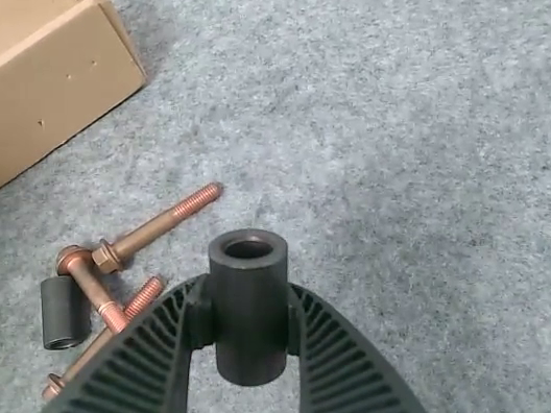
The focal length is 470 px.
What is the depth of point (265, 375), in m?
0.127
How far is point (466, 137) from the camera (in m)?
0.255
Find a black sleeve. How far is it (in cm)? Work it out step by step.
Location: (248, 332)
Edge pixels: (246, 228), (250, 385)
Size in the image = √((250 - 246)² + (385 - 228)²) = 157 px
Physical size ≈ 4.2 cm
Distance from the camera = focal length × physical size / size in the image = 470 × 4.2 / 157 = 12.6 cm
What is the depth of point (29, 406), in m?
0.235
